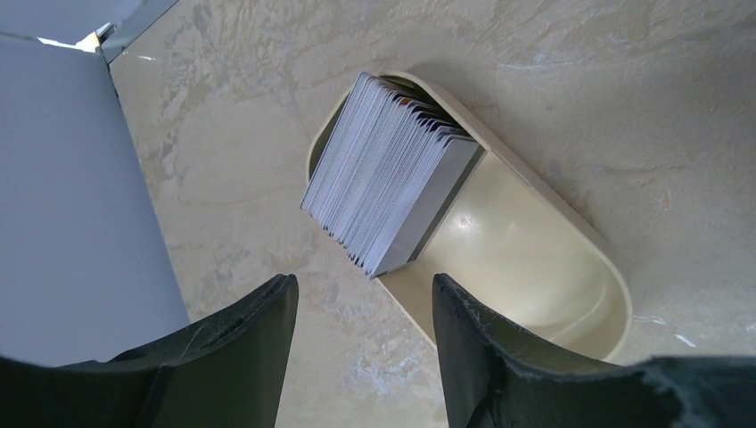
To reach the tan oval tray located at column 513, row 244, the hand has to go right.
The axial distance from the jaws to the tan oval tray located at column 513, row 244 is 6 cm.
